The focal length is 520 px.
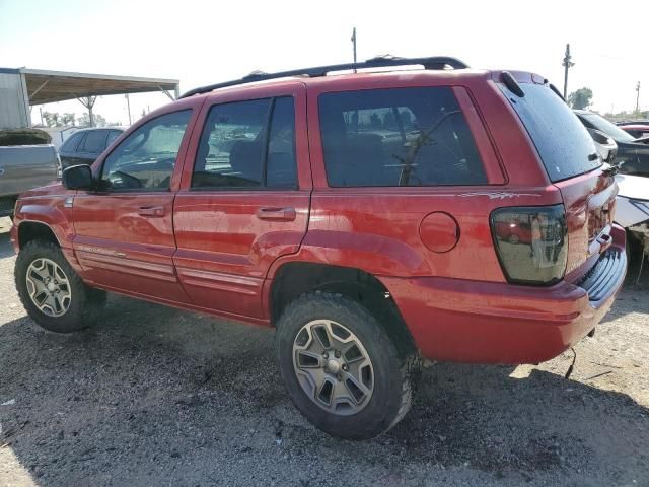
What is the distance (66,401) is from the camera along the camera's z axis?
10.9 ft

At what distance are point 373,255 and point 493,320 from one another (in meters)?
0.61

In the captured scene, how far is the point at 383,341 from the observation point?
257 cm

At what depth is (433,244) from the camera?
237 cm

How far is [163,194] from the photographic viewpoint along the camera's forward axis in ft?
11.1

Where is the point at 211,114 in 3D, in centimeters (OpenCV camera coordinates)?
(-71, -81, 328)

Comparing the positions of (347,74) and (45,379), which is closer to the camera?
(347,74)

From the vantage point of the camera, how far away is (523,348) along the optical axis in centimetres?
233

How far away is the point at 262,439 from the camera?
2.85 metres

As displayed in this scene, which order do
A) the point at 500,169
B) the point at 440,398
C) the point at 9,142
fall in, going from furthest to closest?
the point at 9,142 → the point at 440,398 → the point at 500,169

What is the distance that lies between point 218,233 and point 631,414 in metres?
2.57

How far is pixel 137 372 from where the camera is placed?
3670 millimetres

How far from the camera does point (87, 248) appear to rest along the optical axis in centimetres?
389

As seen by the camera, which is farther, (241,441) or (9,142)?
(9,142)

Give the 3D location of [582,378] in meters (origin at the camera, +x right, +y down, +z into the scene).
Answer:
(1.66, 0.87, 3.34)

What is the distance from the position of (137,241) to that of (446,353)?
7.24 ft

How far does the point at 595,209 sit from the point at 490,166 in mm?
820

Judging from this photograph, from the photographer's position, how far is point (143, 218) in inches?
137

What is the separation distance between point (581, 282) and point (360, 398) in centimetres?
124

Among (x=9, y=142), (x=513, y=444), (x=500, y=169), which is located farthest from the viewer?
(x=9, y=142)

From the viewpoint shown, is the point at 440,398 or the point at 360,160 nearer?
the point at 360,160

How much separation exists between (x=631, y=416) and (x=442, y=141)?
1920 millimetres

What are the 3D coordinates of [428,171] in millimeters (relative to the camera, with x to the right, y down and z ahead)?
(487, -335, 2441)
